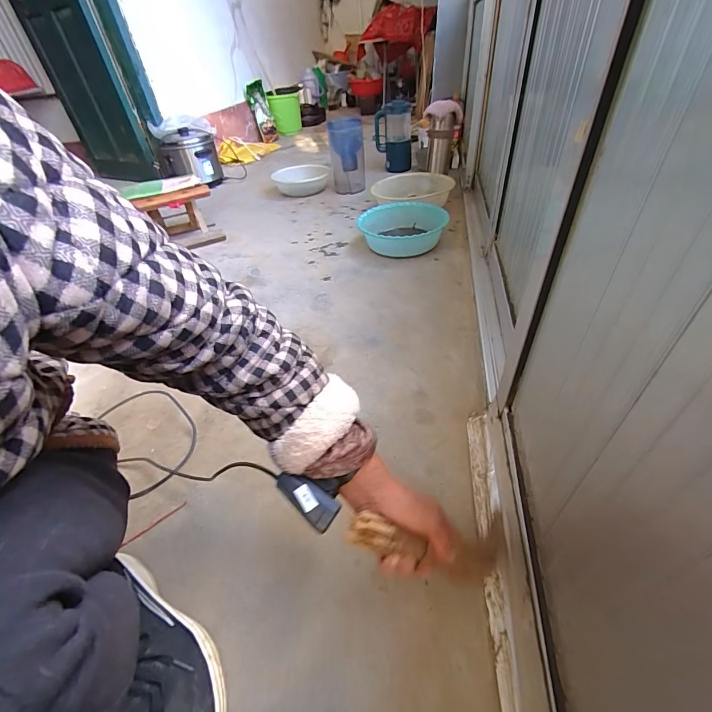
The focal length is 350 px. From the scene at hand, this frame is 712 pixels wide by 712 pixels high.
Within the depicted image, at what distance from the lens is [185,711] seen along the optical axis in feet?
1.091

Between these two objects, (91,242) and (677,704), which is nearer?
(91,242)

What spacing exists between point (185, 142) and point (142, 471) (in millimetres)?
1714

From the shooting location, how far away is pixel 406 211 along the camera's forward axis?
1.179 m

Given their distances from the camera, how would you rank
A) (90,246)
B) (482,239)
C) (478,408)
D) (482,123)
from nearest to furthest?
1. (90,246)
2. (478,408)
3. (482,239)
4. (482,123)

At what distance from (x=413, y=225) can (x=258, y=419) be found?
1029 millimetres

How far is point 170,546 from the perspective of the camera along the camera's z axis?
19.22 inches

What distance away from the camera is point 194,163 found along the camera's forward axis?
5.794 feet

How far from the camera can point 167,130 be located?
166.8 centimetres

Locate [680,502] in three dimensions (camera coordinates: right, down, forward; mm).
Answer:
(326, 146, 353)

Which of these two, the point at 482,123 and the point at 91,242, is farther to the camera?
the point at 482,123

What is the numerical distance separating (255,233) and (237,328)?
1.146m

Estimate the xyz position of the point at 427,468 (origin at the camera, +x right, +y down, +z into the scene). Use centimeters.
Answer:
(11.2, 17.6, 54.9)

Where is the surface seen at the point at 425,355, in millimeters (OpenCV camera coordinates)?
(146, -1, 741)

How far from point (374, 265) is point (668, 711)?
97.9 centimetres

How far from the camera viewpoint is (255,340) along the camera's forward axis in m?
0.320

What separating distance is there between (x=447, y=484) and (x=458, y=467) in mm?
36

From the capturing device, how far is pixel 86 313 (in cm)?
15.8

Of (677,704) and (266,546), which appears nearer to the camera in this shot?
(677,704)

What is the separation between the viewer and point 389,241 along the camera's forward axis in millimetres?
1018

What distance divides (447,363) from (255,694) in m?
0.568

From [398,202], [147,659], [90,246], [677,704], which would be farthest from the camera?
[398,202]

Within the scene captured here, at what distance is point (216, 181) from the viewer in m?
1.841
